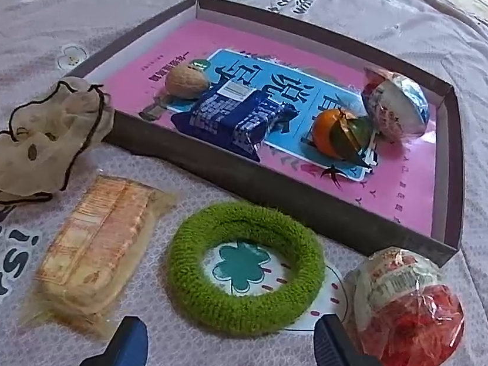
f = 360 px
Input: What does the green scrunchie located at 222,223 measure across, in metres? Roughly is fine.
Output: 0.07 metres
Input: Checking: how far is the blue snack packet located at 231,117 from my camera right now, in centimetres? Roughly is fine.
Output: 23 centimetres
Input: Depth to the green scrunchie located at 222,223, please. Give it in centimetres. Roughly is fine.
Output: 19 centimetres
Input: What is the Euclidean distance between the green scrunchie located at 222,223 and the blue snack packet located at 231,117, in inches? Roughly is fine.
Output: 3 inches
